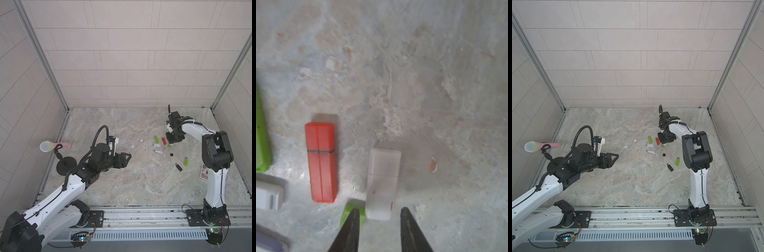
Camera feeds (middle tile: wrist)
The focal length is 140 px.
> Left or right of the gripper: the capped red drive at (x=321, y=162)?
left
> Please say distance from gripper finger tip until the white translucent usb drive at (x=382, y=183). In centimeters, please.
approximately 1.8 cm
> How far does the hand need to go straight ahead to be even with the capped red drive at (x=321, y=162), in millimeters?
approximately 15 mm
